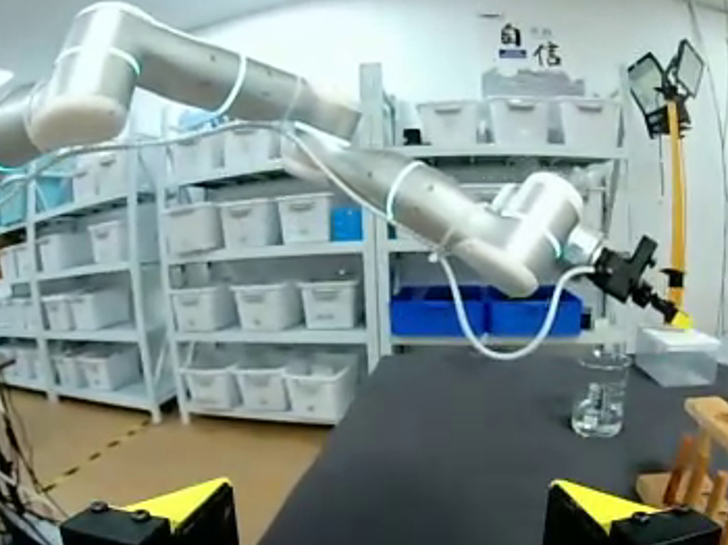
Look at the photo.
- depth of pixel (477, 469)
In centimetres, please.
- Its depth is about 36.6 centimetres.
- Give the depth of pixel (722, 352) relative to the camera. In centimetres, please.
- That's 50.5 centimetres.
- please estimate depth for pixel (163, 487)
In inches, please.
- Roughly 62.2 inches.
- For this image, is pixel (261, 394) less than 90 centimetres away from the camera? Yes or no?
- no
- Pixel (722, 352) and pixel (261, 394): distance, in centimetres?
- It comes to 199.4 centimetres.
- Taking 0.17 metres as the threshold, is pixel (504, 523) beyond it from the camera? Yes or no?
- yes
